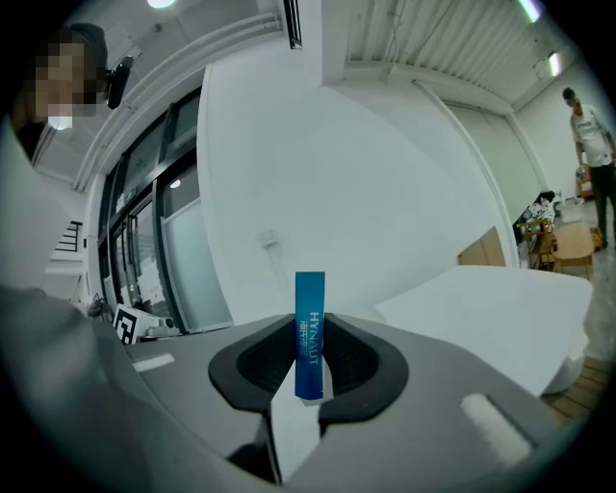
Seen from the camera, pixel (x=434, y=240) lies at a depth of 73.9 cm.
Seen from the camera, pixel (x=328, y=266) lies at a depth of 75.7 cm.
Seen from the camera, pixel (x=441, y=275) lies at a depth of 54.6 cm.
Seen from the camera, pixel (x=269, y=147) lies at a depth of 84.9 cm.
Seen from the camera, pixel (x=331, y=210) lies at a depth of 78.6 cm.
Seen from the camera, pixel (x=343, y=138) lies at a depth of 83.2 cm.
